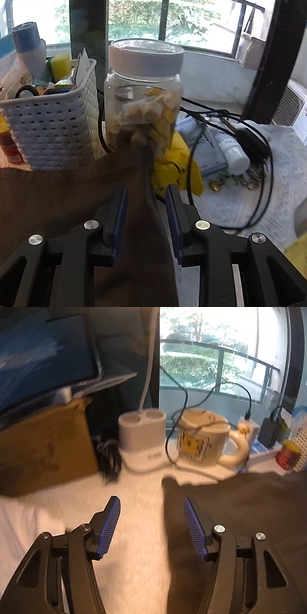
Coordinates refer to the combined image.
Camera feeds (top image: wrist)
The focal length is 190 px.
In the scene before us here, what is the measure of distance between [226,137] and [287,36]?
0.750 ft

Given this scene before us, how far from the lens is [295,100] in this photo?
1.36 metres

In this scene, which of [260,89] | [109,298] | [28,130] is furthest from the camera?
[260,89]

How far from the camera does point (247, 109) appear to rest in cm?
33.9

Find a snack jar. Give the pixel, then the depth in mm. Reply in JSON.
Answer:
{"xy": [146, 93], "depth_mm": 149}

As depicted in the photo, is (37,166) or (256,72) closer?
(37,166)

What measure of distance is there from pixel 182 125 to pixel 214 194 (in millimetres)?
104

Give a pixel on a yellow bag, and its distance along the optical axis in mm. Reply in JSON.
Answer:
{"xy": [175, 166], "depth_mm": 191}

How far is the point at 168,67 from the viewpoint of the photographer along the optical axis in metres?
0.14

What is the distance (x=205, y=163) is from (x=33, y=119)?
19.4 cm

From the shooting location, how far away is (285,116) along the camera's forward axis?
1.50 m

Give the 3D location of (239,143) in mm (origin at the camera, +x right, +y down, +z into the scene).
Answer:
(120, -13, 244)

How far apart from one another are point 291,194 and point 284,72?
226 mm

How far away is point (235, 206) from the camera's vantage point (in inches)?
7.94

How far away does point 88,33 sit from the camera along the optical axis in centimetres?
25.1

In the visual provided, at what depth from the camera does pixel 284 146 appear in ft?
0.94

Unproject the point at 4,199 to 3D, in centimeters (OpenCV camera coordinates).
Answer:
(-17.5, 5.9, 16.7)

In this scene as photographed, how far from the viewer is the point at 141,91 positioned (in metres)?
0.15

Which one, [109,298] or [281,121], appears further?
[281,121]

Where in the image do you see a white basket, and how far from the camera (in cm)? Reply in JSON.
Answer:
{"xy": [54, 131], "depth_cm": 16.5}
